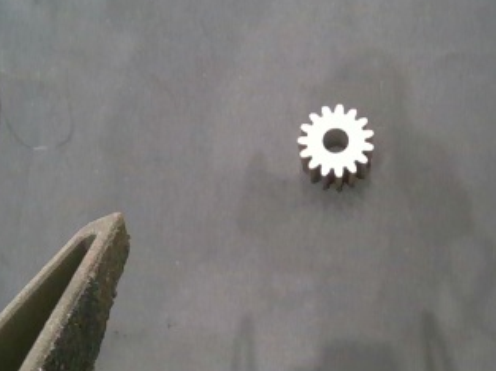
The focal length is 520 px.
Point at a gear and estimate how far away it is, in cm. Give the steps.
Pixel: (336, 148)
Endpoints: (335, 108), (335, 184)
Apparent span = 184 − 108 = 76 px
Actual span ≈ 4.2 cm
Depth = focal length × actual span ÷ apparent span = 520 × 4.2 ÷ 76 = 28.7 cm
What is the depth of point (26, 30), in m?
0.343
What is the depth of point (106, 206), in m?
0.316
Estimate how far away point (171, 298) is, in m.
0.305
